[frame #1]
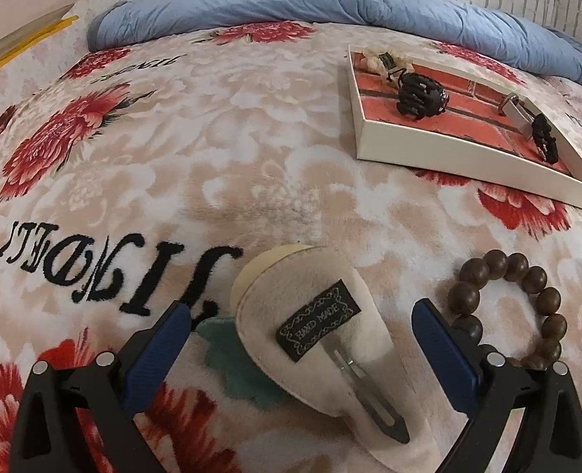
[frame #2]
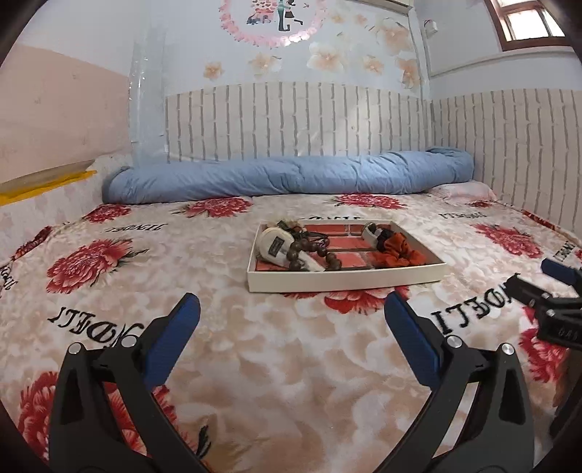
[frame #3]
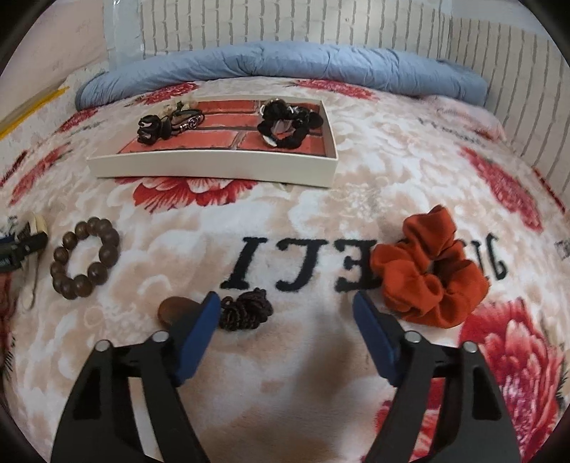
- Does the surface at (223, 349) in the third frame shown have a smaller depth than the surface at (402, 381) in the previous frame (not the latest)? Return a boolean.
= true
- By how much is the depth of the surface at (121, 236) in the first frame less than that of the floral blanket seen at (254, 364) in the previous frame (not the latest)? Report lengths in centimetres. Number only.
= 4.3
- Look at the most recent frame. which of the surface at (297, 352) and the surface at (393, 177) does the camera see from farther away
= surface at (393, 177)
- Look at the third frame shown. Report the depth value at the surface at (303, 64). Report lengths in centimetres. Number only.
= 61.5
